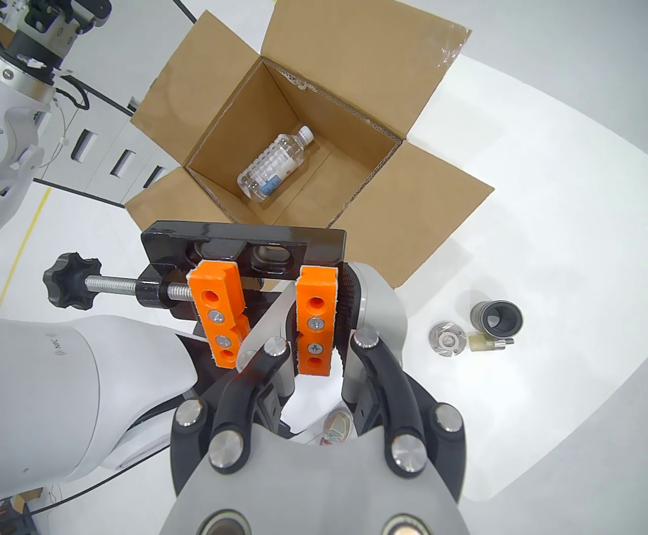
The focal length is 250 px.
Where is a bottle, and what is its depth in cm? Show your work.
Location: (276, 161)
Opposite edges: (245, 194), (309, 129)
Size in pixels = √((309 - 245)² + (194 - 129)²) = 91 px
True size ≈ 19.3 cm
Depth = focal length × true size / size in pixels = 250 × 19.3 / 91 = 53.0 cm
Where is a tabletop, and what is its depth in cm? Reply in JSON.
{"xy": [532, 202], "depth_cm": 38.0}
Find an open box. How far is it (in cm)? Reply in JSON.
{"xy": [416, 202], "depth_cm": 28.1}
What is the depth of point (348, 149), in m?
0.462
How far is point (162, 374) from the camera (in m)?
0.394
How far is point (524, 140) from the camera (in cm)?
39.1
